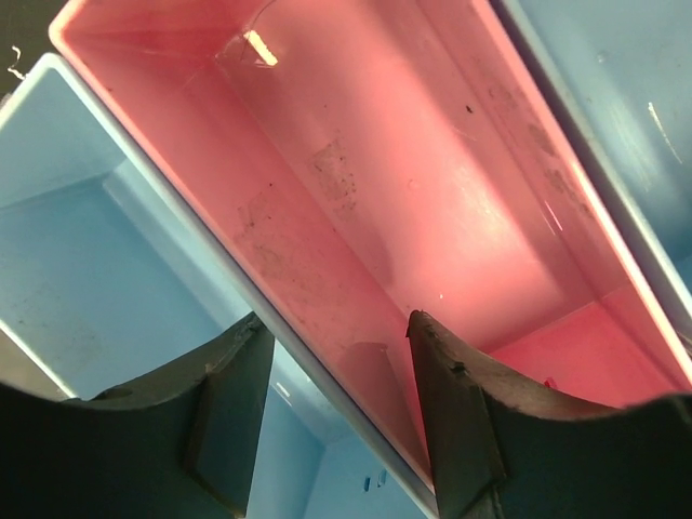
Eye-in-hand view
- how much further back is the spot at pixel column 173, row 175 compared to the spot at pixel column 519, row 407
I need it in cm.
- Roughly 2.8 centimeters.
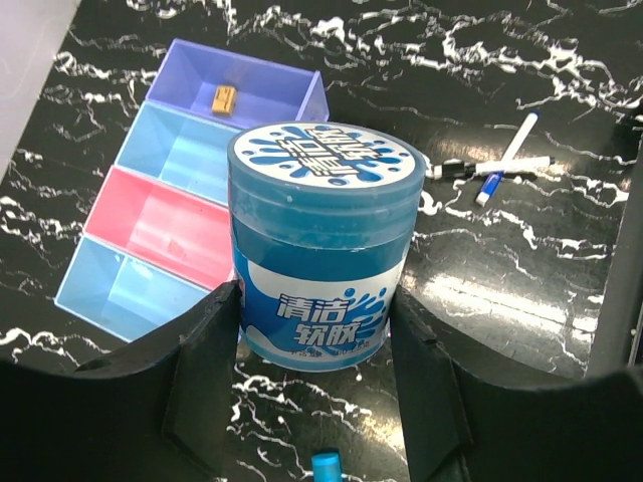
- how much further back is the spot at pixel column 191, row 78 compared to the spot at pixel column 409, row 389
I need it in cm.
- Roughly 33.3 centimeters.
